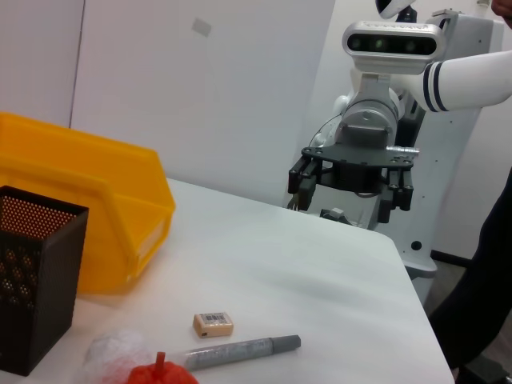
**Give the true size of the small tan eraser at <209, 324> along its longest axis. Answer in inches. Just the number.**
1.4

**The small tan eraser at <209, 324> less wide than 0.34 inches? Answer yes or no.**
No.

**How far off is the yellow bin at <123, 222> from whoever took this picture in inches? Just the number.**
17.0

